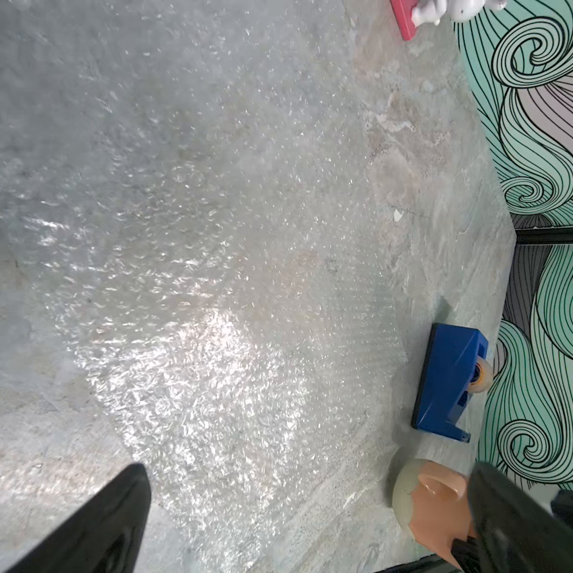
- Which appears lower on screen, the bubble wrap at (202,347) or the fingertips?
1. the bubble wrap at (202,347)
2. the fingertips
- 2
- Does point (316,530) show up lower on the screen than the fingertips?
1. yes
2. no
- 1
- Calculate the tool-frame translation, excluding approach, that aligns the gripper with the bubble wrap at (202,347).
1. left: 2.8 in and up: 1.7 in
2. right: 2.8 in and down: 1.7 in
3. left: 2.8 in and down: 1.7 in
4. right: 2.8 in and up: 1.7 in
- 3
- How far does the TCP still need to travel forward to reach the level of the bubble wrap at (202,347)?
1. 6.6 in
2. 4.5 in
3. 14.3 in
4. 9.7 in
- 2
